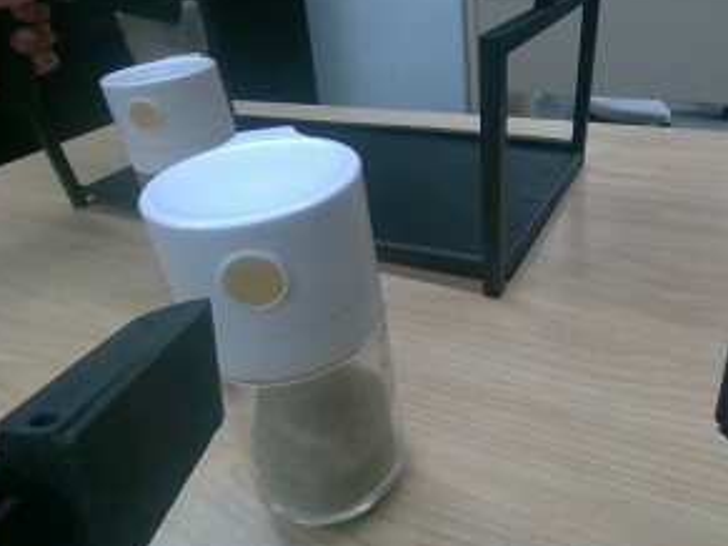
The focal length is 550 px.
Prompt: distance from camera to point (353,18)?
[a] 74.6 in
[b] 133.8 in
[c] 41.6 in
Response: a

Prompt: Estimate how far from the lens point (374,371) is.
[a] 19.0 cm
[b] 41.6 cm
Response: a

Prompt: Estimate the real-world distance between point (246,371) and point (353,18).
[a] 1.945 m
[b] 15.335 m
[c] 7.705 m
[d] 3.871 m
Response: a

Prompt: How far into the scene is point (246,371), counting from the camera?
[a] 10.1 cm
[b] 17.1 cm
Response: b

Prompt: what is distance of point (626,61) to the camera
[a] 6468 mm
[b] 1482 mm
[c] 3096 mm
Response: b

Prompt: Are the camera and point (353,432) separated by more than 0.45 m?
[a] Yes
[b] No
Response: b

